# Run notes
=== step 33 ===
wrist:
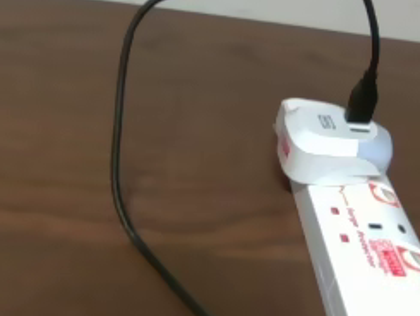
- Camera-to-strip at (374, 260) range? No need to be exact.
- 303 mm
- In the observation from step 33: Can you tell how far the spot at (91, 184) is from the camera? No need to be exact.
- 359 mm
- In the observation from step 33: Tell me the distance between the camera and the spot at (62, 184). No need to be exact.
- 355 mm
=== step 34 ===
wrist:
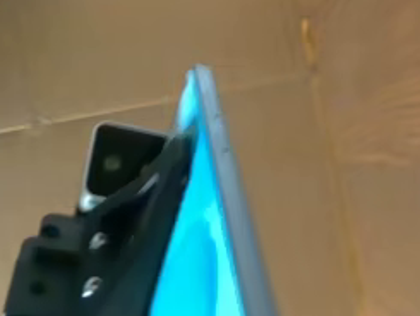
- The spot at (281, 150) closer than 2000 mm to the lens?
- yes
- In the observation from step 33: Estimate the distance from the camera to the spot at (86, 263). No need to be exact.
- 308 mm
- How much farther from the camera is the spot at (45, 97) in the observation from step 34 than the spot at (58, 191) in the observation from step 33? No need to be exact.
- 460 mm
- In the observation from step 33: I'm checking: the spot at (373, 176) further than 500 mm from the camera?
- no
